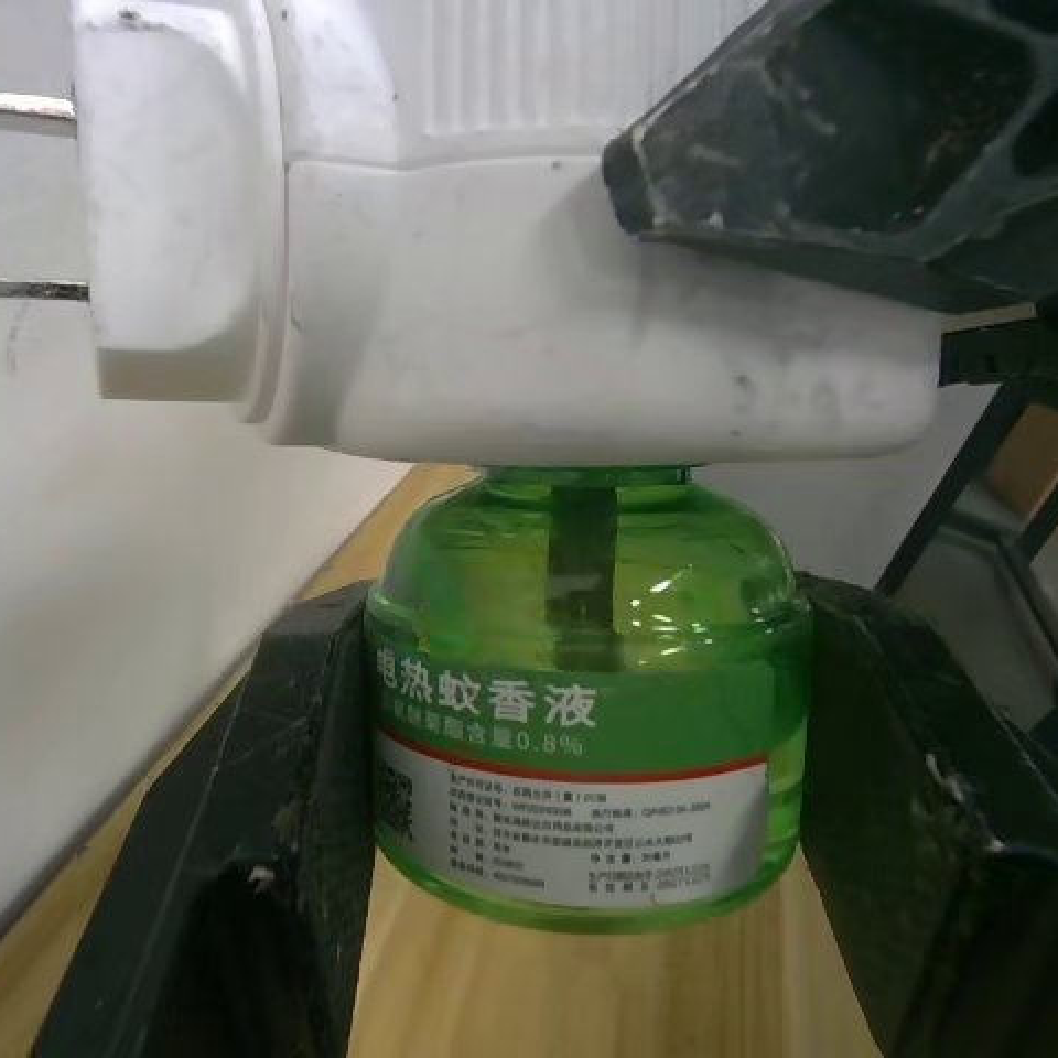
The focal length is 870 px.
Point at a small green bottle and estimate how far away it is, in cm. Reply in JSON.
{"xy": [664, 799], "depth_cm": 7.0}
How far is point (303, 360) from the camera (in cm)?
6.0
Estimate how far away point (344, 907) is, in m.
0.07
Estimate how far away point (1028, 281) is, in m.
0.06
